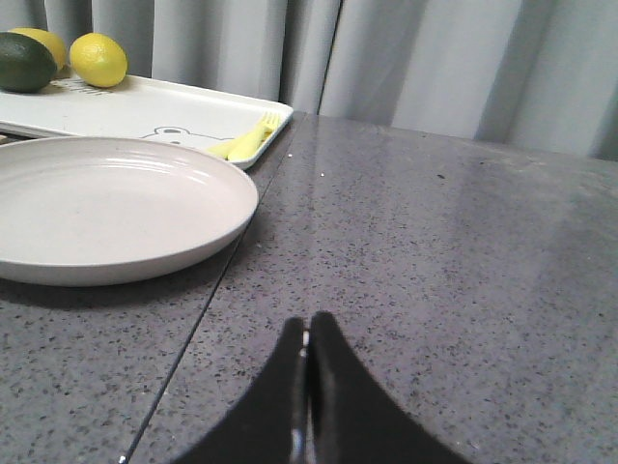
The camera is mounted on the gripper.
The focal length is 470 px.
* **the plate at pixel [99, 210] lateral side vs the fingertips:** left
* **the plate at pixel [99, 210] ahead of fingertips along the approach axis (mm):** 210
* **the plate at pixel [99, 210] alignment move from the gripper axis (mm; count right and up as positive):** [-142, -36]
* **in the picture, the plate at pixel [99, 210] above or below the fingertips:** above
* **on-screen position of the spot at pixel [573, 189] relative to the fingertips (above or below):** above
